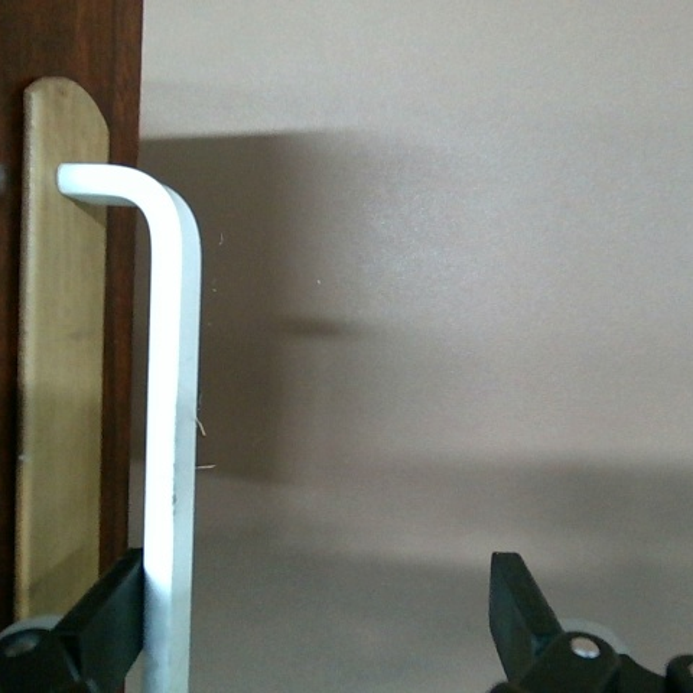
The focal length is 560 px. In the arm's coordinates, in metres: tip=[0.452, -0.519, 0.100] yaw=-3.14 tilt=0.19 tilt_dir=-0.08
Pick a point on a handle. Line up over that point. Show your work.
Handle: pixel (171, 435)
Where the gripper would land: (383, 466)
Error right in the image ≈ -0.026 m
Error up in the image ≈ 0.046 m
Image right, in the arm's axes = (cos(yaw), sin(yaw)) = (cos(-3.14), sin(-3.14)) = (-1.000, -0.002)
Image up, in the arm's axes = (-sin(yaw), cos(yaw)) = (0.002, -1.000)
Move = error right × image right + error up × image up = -0.026 × (-1.000, -0.002) + 0.046 × (0.002, -1.000) = (0.026, -0.046) m
Target = tip + move = (0.452, -0.519) + (0.026, -0.046) = (0.478, -0.565) m
Distance to move = √(0.026² + (-0.046)²) = 0.053 m
Lined up already (within 0.02 m)? 0.053 ≥ 0.02, so no
